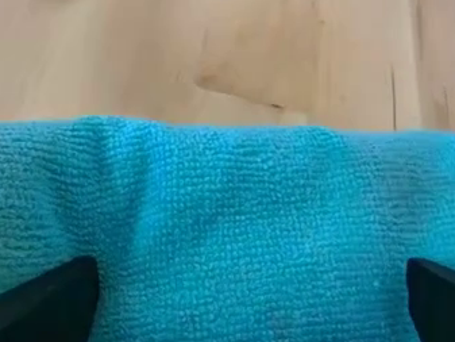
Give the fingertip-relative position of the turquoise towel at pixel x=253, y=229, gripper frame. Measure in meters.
The fingertips need to go 0.000 metres left, 0.012 metres up and 0.003 metres forward.
